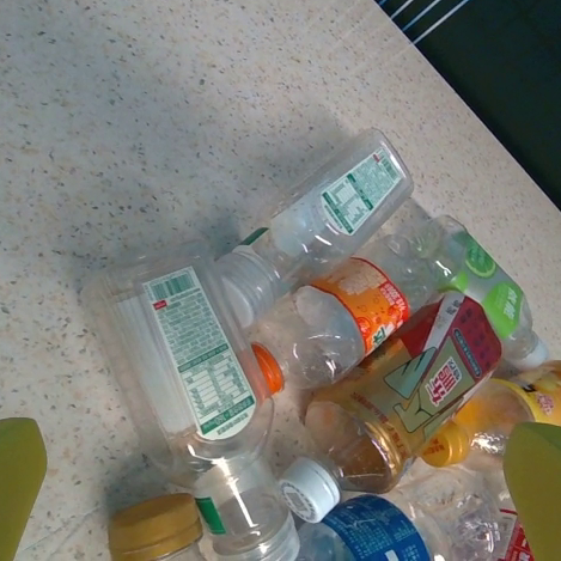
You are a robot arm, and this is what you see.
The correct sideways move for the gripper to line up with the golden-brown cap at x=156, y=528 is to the left.
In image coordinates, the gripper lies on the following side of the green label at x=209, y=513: right.
